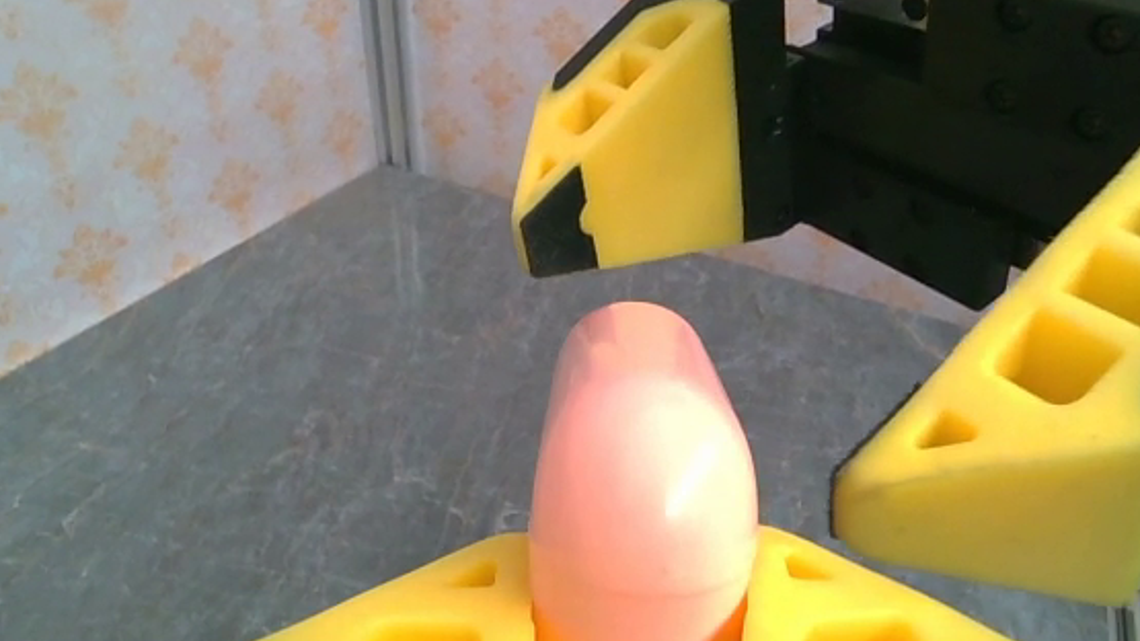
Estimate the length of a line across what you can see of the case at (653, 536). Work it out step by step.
Actual span ≈ 2.0 cm
Opposite edges: (528, 536), (756, 536)
Apparent span = 756 - 528 = 228 px
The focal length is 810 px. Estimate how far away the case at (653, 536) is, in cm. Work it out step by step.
Distance from the camera = focal length * actual span / apparent span = 810 * 2.0 / 228 = 7.1 cm
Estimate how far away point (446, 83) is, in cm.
85.3
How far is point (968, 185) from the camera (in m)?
0.160
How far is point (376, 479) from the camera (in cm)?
49.6
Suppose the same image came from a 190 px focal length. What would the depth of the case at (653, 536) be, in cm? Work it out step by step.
Distance from the camera = focal length * actual span / apparent span = 190 * 2.0 / 228 = 1.7 cm
